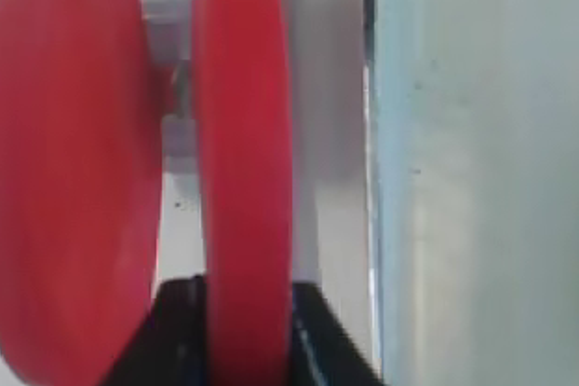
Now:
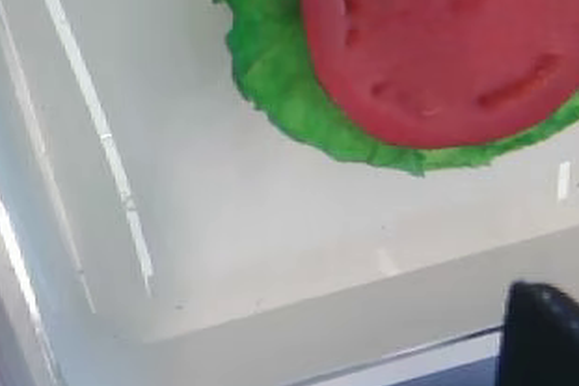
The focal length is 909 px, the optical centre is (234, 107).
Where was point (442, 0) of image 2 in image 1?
out of view
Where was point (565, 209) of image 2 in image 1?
out of view
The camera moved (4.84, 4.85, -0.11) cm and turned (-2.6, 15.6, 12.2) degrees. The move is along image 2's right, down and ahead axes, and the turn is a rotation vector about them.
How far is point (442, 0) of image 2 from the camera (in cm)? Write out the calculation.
Same point in image 1: out of view, so can't triangulate
Estimated depth ≈ 20.8 cm
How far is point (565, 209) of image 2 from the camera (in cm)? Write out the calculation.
Same point in image 1: out of view, so can't triangulate
Estimated depth ≈ 28.0 cm
